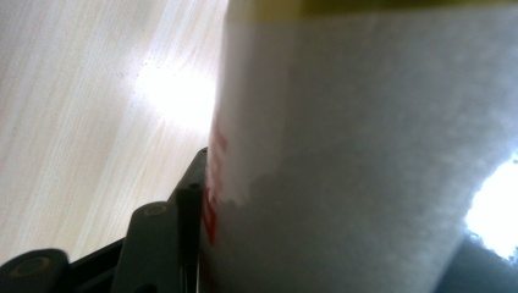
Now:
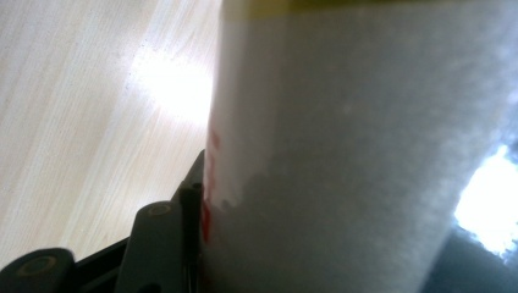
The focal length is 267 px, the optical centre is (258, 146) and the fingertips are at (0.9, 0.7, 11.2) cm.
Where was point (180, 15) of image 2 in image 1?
[181, 31]
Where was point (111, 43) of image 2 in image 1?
[115, 64]
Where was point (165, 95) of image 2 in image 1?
[170, 109]
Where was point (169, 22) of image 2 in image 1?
[171, 39]
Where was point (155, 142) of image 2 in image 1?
[161, 156]
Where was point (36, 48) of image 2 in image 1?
[41, 75]
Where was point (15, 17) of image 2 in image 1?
[21, 47]
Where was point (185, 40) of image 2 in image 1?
[187, 56]
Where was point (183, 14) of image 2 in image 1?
[185, 30]
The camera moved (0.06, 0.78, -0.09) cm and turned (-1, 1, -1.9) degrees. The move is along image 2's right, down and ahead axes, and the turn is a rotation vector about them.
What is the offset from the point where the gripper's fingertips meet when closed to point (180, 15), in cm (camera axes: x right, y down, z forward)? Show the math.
Same point in image 1: (181, 31)
Lens distortion: small
With the camera's turn undone = (181, 31) rotated by (1, -1, 1.9) degrees = (179, 22)
Disparity in y = 22 − 15 = 7 px, too small to triangulate
Depth ≈ 26.0 cm
Right of the camera ≈ -7.7 cm
Down from the camera ≈ -12.9 cm
Offset = (right, down, depth) − fingertips = (-7.7, -12.9, 26.0) − (0.9, 0.7, 11.2) = (-8.6, -13.6, 14.8) cm
Between the fingers? no
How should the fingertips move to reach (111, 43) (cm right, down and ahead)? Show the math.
Same point in image 1: (115, 64)
Lens distortion: small
With the camera's turn undone = (115, 64) rotated by (1, -1, 1.9) degrees = (111, 53)
Disparity in y = 53 − 43 = 10 px
Pixels from centre = 53 − 146 = -93 px
Depth = (focal length × move down − pixels from centre × move ahead) ÷ disparity = (267 × 0.78 − (-93) × (-0.09)) ÷ 10 = (208.26 − 8.37) ÷ 10 = 199.89 ÷ 10 = 20.0 cm
Right of the camera = (x − centre x) × depth ÷ focal length = (111 − 258) × 20.0 ÷ 267 = -11.0 cm
Down from the camera = (y − centre y) × depth ÷ focal length = (43 − 146) × 20.0 ÷ 267 = -7.7 cm
Offset = (right, down, depth) − fingertips = (-11.0, -7.7, 20.0) − (0.9, 0.7, 11.2) = (-11.9, -8.4, 8.8) cm
Between the fingers? no
